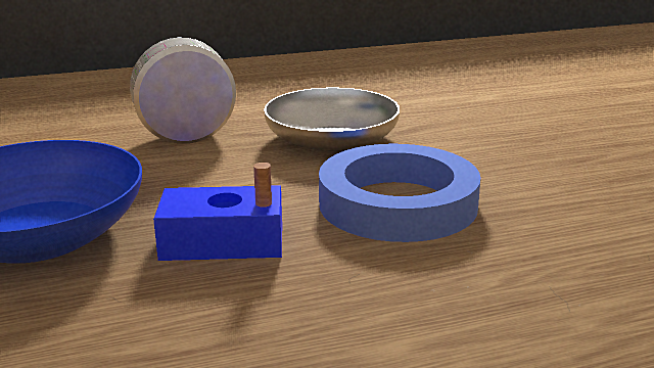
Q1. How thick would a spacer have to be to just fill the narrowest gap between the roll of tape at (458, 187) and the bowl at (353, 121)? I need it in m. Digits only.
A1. 0.02

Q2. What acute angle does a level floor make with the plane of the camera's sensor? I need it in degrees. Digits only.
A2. 66

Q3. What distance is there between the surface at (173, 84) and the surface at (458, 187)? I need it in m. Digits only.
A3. 0.26

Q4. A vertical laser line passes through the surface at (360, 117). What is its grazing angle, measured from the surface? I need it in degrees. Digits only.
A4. 60

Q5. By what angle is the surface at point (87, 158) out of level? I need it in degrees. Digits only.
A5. 62

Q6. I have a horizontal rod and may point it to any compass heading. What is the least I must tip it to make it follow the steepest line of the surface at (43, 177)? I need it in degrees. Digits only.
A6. 45

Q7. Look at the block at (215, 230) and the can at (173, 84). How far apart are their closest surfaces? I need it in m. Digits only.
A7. 0.15

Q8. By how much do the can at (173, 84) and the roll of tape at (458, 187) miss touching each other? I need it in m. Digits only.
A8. 0.13

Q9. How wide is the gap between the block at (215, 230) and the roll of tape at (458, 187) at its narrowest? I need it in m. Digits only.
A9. 0.03

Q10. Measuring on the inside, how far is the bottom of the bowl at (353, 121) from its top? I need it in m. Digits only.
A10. 0.03

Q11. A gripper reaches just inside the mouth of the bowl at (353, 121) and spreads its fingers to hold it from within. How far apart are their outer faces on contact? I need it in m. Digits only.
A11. 0.11

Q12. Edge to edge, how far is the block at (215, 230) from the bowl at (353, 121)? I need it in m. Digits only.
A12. 0.10

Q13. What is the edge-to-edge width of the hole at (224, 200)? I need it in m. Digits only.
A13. 0.02

